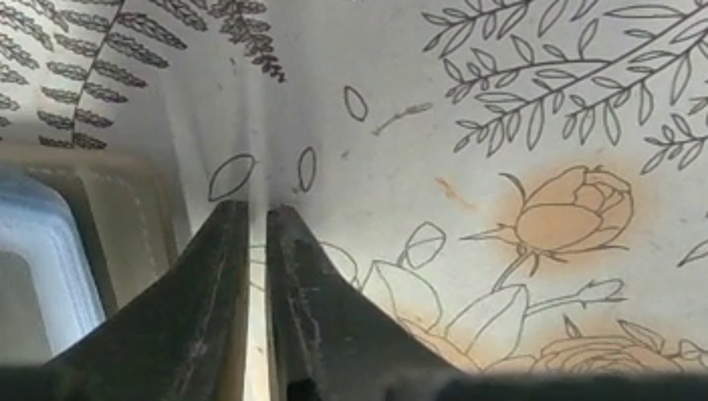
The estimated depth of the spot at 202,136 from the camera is 0.143 meters.
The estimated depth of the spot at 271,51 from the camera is 0.132 meters.
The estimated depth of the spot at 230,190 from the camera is 0.149 meters.
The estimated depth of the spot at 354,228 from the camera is 0.151 meters.
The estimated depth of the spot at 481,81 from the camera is 0.132 meters.
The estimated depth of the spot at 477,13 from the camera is 0.126 meters.
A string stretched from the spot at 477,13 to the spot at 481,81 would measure 0.011 meters.
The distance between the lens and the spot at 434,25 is 0.127 meters.
